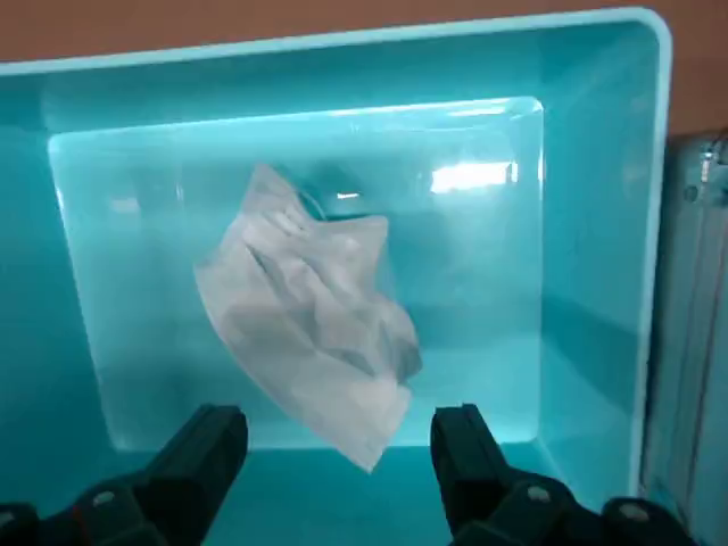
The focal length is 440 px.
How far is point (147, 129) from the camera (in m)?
0.262
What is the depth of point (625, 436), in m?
0.188
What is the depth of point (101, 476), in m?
0.295
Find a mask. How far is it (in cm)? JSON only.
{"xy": [313, 325], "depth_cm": 25.3}
